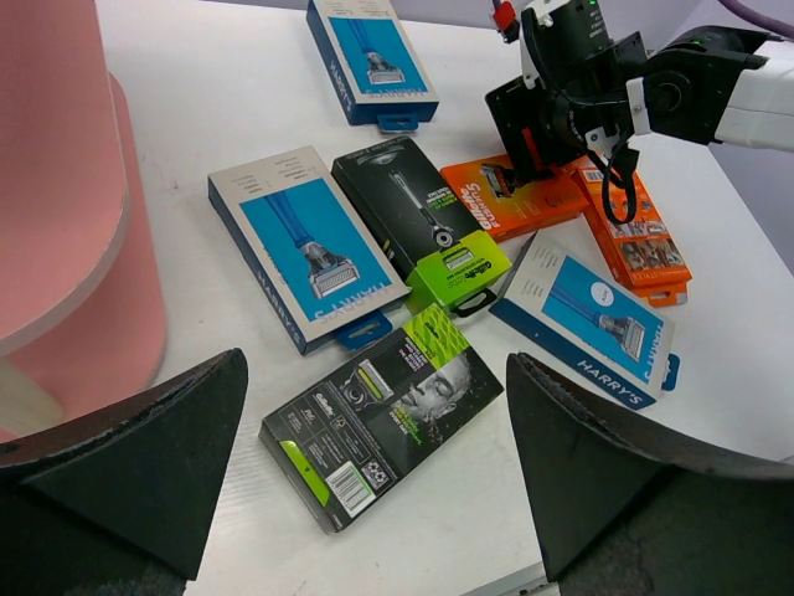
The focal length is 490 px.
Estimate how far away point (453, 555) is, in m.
0.399
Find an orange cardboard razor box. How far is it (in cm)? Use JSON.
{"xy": [509, 207], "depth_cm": 56.1}
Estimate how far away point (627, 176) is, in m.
0.433
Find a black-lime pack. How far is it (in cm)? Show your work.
Location: (362, 427)
Opposite edges: (292, 482), (476, 353)
Apparent size = √((476 − 292)² + (482 − 353)²) = 225 px
Actual size ≈ 18.2 cm
Depth = focal length × actual size / apparent size = 490 × 18.2 / 225 = 39.6 cm
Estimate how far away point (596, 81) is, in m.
0.387
